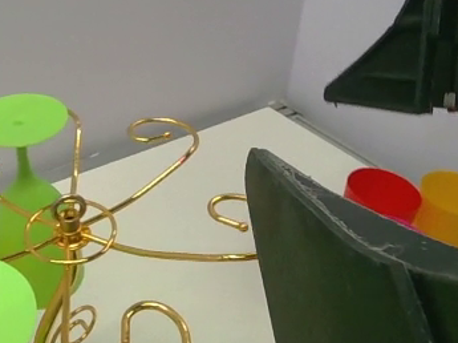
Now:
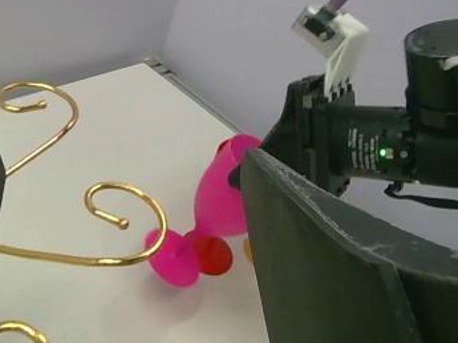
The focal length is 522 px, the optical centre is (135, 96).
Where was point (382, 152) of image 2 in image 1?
moved
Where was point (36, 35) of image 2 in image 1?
[162, 88]
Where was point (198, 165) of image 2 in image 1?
hidden
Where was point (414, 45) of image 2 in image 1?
moved
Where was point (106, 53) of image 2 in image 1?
[231, 100]
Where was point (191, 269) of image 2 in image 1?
hidden
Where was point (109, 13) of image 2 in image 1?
[229, 61]
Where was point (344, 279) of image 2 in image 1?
on the gripper
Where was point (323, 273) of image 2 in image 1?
on the gripper
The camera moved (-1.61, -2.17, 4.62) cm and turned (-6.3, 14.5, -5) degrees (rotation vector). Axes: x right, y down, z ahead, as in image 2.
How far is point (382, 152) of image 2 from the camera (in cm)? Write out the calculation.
Match in image 1: it moved, so can't triangulate
Depth ≈ 36.8 cm
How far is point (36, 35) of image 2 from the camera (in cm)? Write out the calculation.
Match in image 1: (162, 88)
Lens distortion: small
Corrected for the turn = (162, 88) rotated by (6.3, -14.5, 5) degrees = (31, 26)
Shift in y = 26 - 35 = -9 px, too small to triangulate
Depth ≈ 88.4 cm
